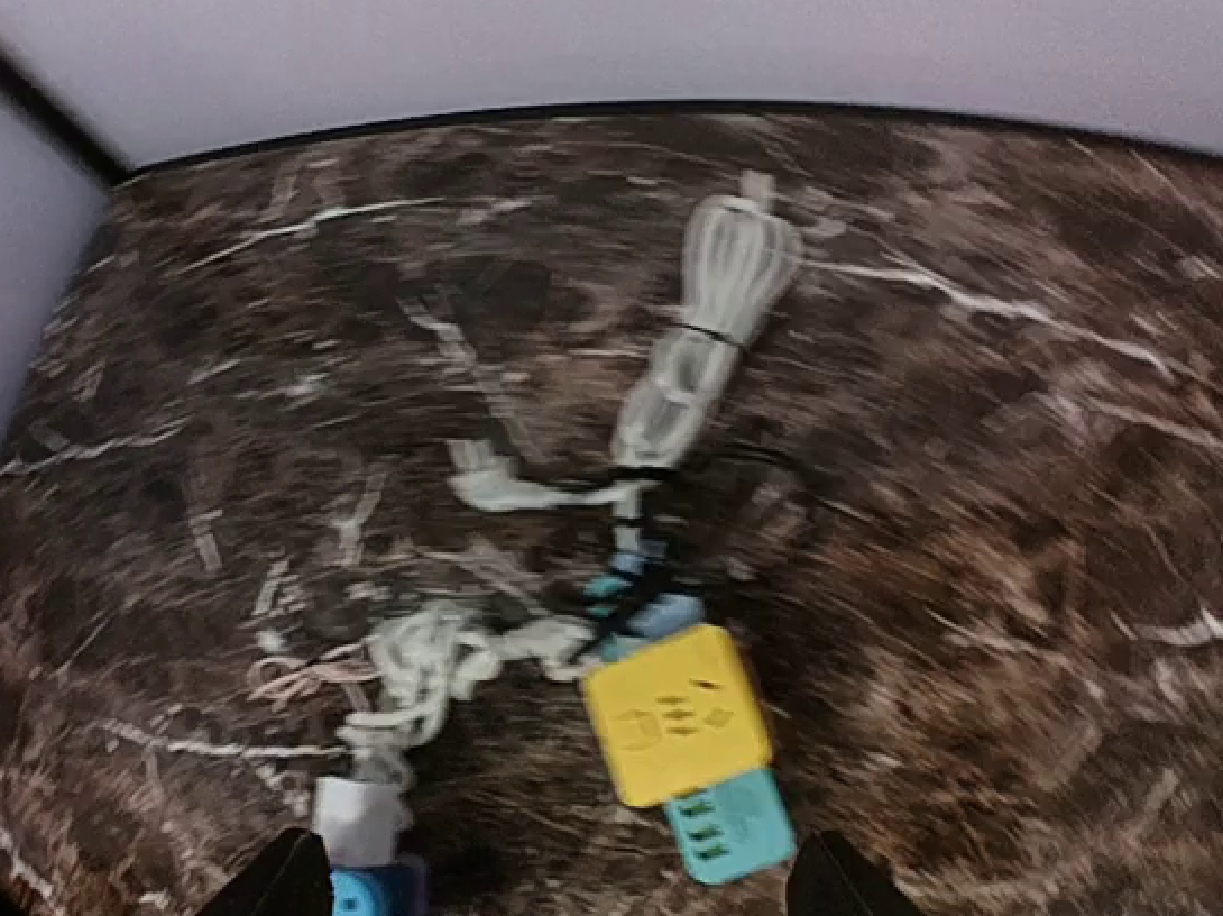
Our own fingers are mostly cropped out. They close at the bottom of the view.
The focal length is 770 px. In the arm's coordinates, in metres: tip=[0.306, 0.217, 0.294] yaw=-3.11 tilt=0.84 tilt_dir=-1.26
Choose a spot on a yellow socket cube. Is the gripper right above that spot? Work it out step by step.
Yellow socket cube: pixel (678, 724)
Where the gripper would land: (728, 787)
Gap right in the picture ≈ -0.013 m
Gap up in the picture ≈ 0.027 m
Picture right, in the arm's axes = (cos(yaw), sin(yaw)) = (cos(-3.11), sin(-3.11)) = (-1.000, -0.032)
Picture up, in the arm's axes = (-sin(yaw), cos(yaw)) = (0.032, -1.000)
Move = gap right * picture right + gap up * picture up = -0.013 * (-1.000, -0.032) + 0.027 * (0.032, -1.000) = (0.014, -0.027) m
Target = tip + move = (0.306, 0.217) + (0.014, -0.027) = (0.320, 0.190) m
Length of the move = sqrt(0.014^2 + (-0.027)^2) = 0.030 m
Lined up (within 0.02 m)? 0.030 >= 0.02, so no
